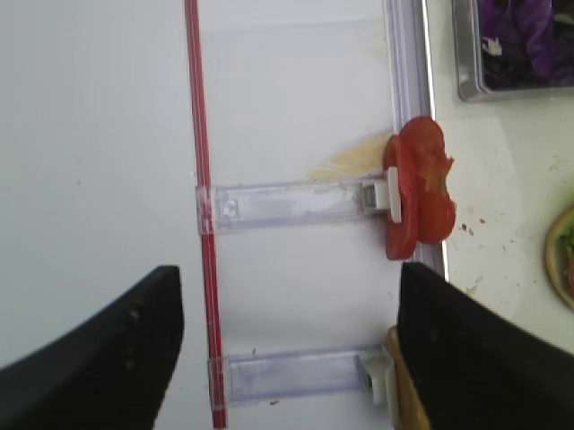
Prompt: how far away is pixel <274, 301> from the camera in this shot
I need it in inches.
Response: about 14.0 inches

Prompt: Guess how far pixel <417, 141> is from the lens. I need it in inches.
Response: about 12.6 inches

Prompt: Do you think pixel <176, 356> or pixel <526, 275> is closer to the camera?
Response: pixel <176, 356>

Prompt: Compute the depth of pixel <412, 98> in camera coordinates. I need it in inches.
Response: about 14.2 inches

Prompt: Pixel <288, 370> is how far from the camera? I need it in inches.
Response: about 14.0 inches

